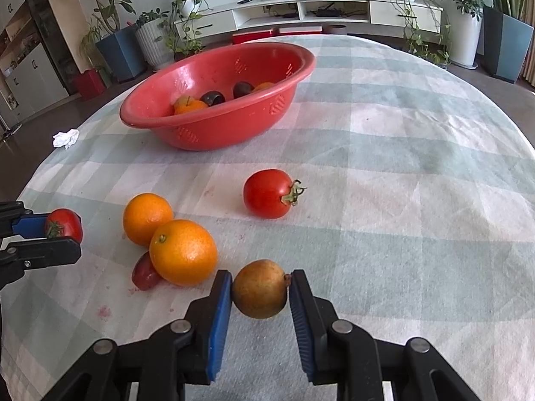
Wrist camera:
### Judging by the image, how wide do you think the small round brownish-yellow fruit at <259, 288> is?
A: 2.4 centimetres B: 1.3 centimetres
A

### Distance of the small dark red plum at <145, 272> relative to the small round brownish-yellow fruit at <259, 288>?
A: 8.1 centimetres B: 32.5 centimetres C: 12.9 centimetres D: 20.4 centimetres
A

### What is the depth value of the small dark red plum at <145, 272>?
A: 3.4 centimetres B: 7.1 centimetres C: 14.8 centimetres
C

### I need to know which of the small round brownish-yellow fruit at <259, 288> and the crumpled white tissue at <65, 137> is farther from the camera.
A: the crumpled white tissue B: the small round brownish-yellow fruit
A

